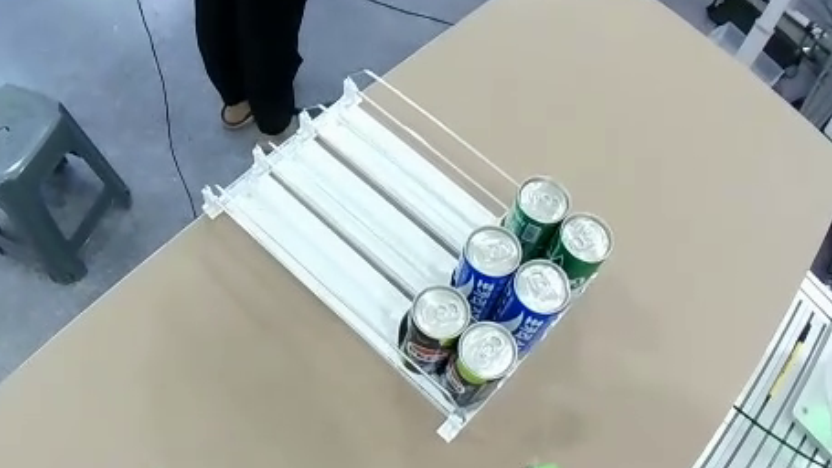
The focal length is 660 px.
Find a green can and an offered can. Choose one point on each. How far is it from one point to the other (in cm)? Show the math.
Green can: pixel (584, 240), depth ≈ 57.9 cm
Offered can: pixel (490, 258), depth ≈ 57.1 cm
Difference in the image plane ≈ 9.3 cm
Depth difference = 57.9 - 57.1 = 0.8 cm
Total distance = sqrt(difference in the image plane^2 + depth difference^2) = sqrt(9.3^2 + 0.8^2) = 9.3 cm
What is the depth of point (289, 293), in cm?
70.9
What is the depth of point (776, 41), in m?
2.106
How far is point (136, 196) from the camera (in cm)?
180.9
